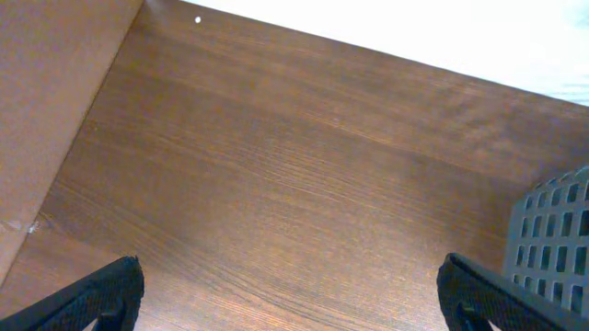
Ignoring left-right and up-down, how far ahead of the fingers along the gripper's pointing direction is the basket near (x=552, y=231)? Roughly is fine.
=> Around 18cm forward.
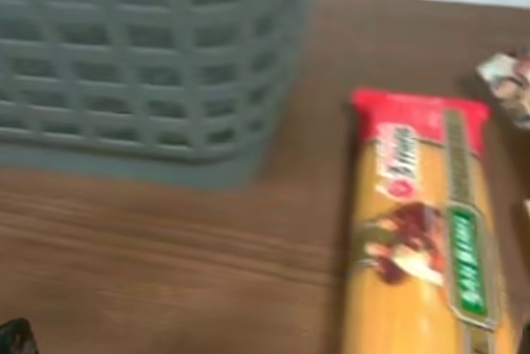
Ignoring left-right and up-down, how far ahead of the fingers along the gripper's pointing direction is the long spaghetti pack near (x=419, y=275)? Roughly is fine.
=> Around 13cm forward.
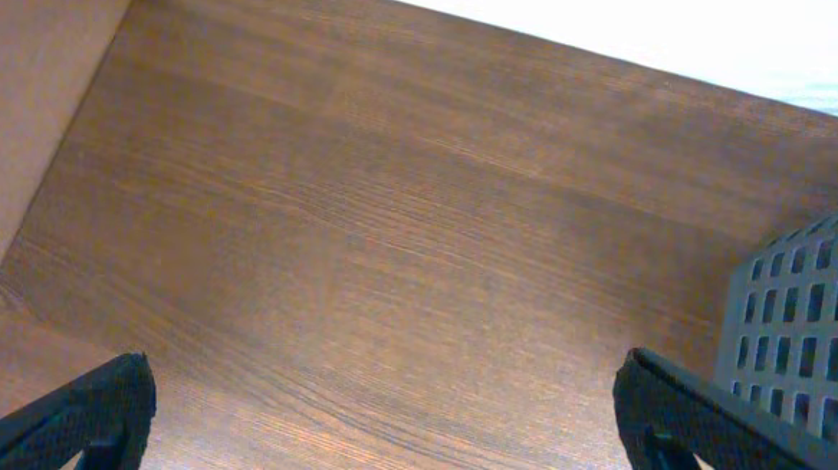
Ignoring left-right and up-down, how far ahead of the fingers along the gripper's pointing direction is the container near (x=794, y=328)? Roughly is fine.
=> Around 17cm forward.
